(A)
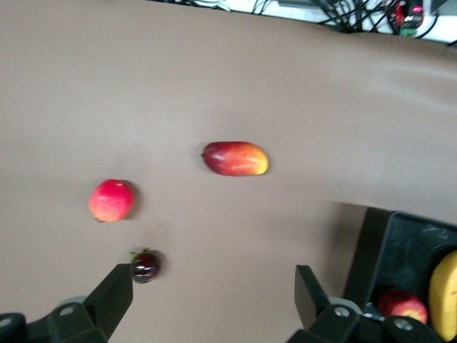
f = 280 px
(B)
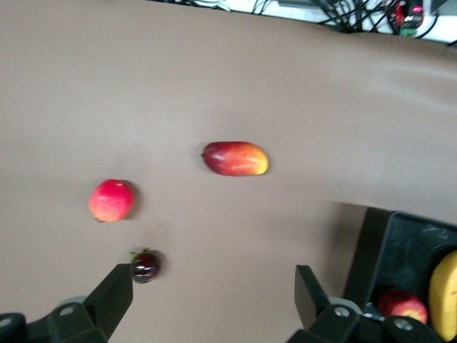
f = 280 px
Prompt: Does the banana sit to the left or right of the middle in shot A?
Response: Right

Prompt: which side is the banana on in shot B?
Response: Right

